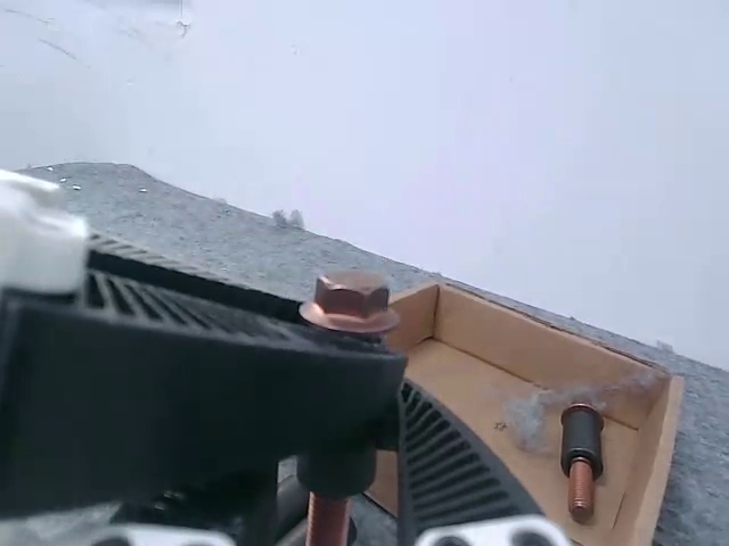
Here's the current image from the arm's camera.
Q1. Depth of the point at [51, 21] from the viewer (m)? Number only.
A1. 0.731

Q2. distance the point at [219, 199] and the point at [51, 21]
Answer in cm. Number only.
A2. 38.9

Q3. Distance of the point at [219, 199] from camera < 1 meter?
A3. Yes

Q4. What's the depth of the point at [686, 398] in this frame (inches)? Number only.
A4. 14.0

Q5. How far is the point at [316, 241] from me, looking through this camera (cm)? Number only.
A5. 54.7

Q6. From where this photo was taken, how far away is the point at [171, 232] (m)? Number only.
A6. 0.505

